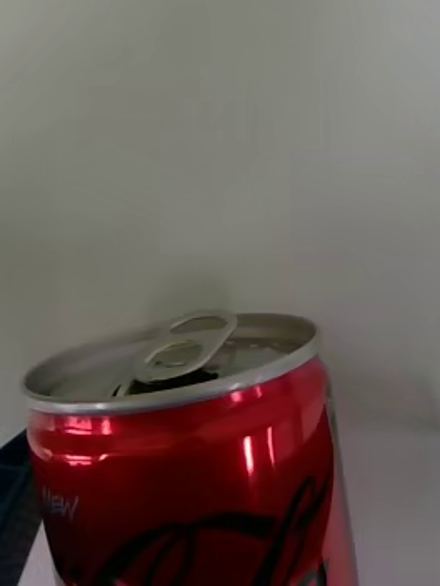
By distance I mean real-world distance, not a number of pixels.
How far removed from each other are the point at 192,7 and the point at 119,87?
0.076 feet

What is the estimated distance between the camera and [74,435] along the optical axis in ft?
0.315

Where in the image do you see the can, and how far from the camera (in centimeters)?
[195, 536], 9.5 centimeters

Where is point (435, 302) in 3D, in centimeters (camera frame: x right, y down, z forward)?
(4.8, 0.2, 14.3)

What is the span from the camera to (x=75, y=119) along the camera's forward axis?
0.457ft

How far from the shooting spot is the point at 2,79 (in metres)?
0.138

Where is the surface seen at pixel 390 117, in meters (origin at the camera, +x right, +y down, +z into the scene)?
(0.037, -0.038, 0.137)

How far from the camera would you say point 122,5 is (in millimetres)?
135

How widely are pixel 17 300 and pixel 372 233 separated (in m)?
0.079

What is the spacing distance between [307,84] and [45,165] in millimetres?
59

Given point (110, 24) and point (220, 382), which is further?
point (110, 24)

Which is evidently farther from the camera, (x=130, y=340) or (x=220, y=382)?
(x=130, y=340)

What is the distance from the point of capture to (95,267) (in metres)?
0.144

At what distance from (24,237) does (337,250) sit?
0.068 meters

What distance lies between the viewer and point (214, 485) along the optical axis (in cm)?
9.5

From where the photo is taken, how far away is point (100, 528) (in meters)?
0.096

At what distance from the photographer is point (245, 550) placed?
97mm
